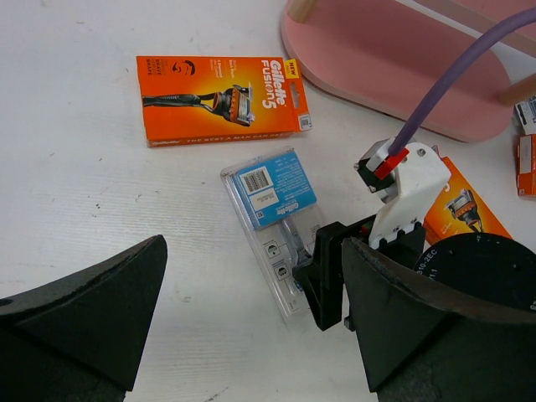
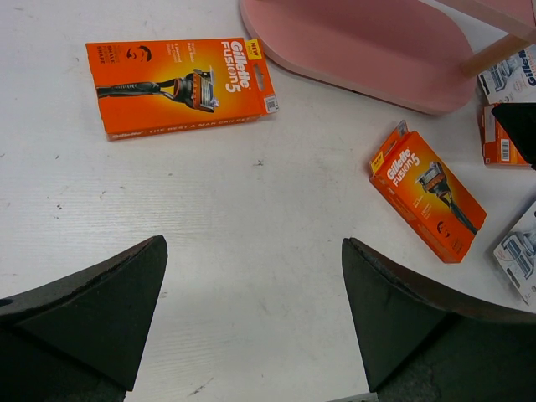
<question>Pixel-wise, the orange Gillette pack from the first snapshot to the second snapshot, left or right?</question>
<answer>right</answer>
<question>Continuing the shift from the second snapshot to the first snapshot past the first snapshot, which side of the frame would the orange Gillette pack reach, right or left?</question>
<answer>left</answer>
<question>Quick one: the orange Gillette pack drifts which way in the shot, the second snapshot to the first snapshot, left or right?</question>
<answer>left</answer>
